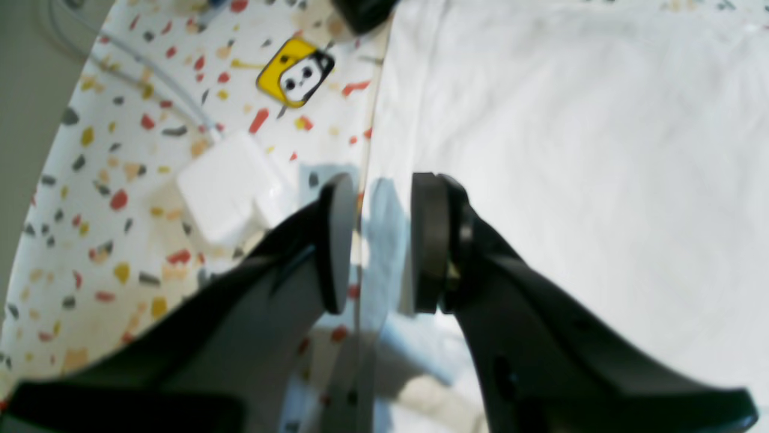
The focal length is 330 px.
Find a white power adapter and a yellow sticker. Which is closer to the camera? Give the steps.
White power adapter: at (231, 186), depth ≈ 18.8 cm
Yellow sticker: at (295, 72), depth ≈ 23.4 cm
Compare the depths: 18.8 < 23.4
Closer to the camera: white power adapter
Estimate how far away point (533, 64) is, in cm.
21.3
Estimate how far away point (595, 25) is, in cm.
21.2
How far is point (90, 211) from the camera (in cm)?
22.9
